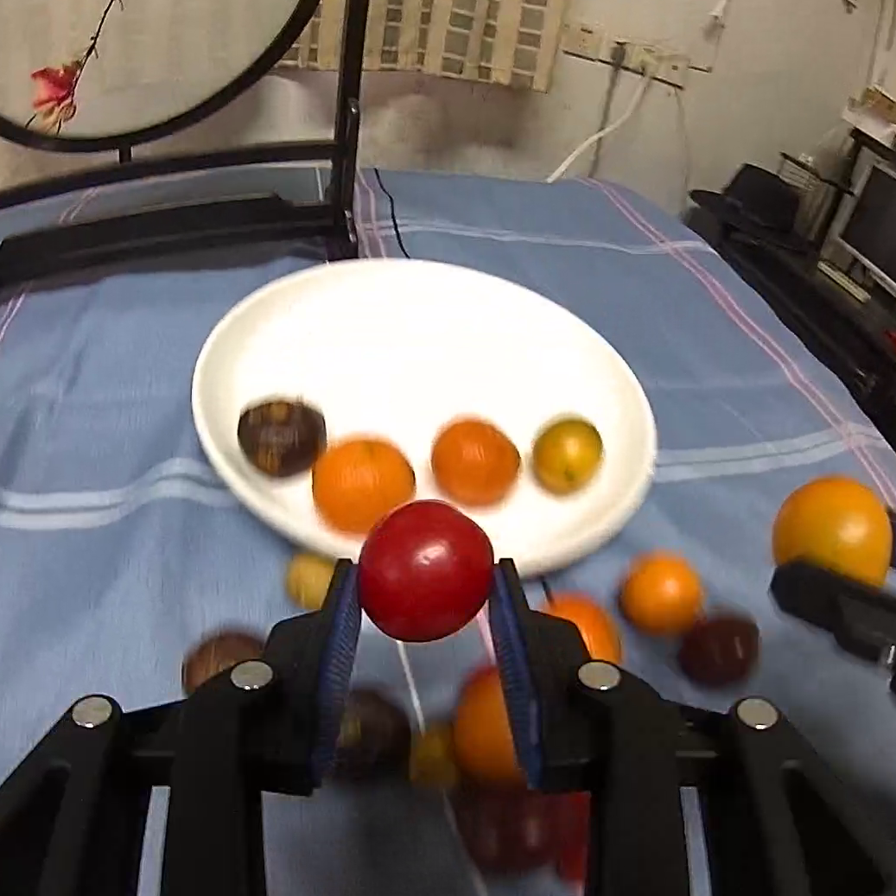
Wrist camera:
Cutting the print down the middle and keeping only the left piece, would you still have most of the dark brown fruit at 279,432?
yes
Facing the same way as the lens, would the dark brown fruit at 279,432 be off to your left or right?
left
